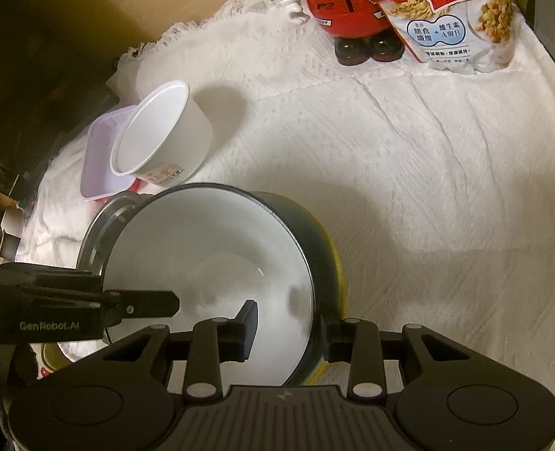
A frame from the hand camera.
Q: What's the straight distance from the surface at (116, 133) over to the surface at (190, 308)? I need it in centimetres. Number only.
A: 44.5
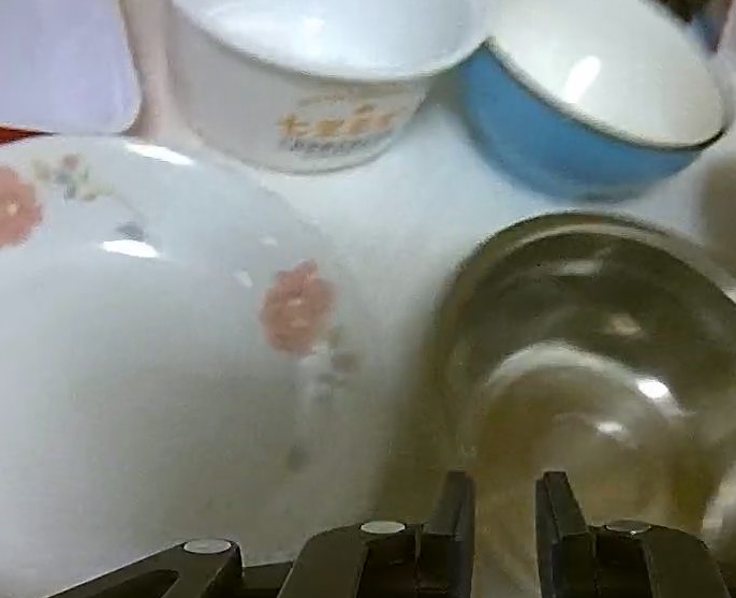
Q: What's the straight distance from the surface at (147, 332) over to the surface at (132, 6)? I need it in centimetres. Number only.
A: 18.7
